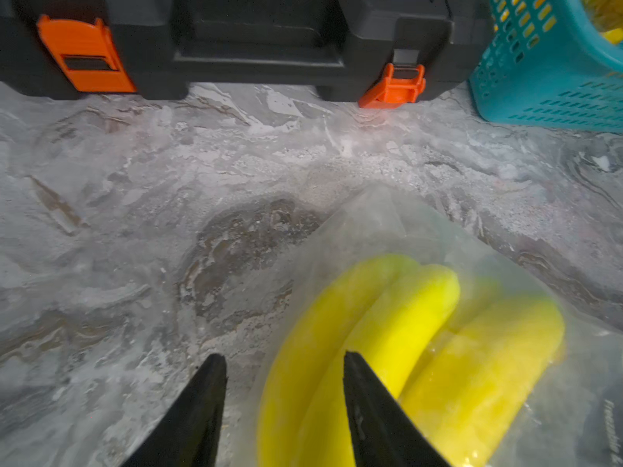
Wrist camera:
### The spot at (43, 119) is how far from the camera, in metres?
0.171

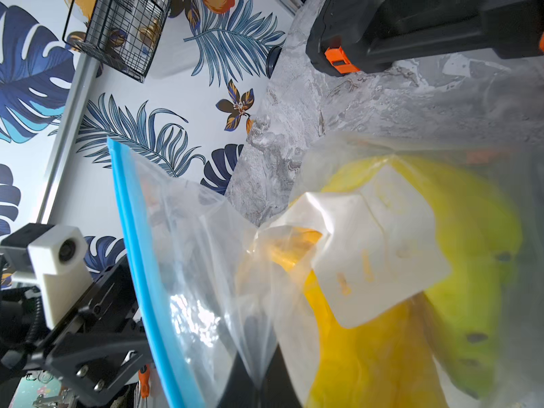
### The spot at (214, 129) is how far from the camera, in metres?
0.656

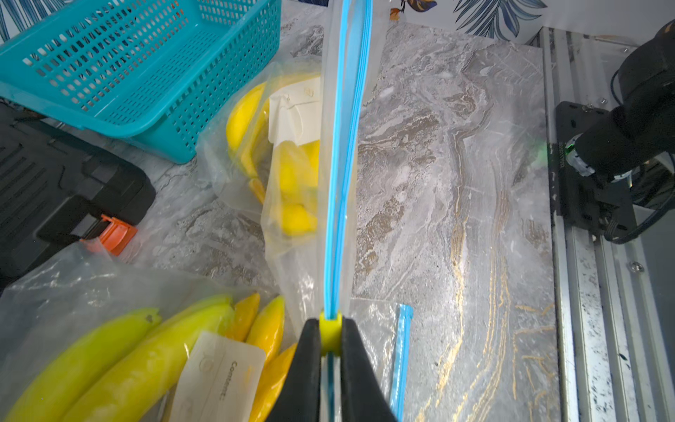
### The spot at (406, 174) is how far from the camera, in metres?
0.322

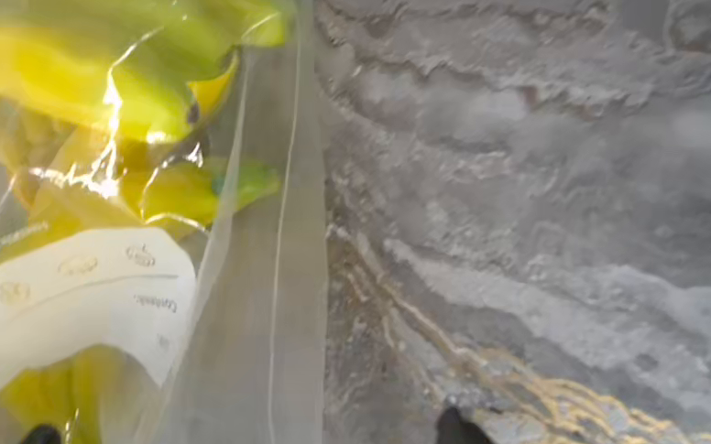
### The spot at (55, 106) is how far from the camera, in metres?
0.160

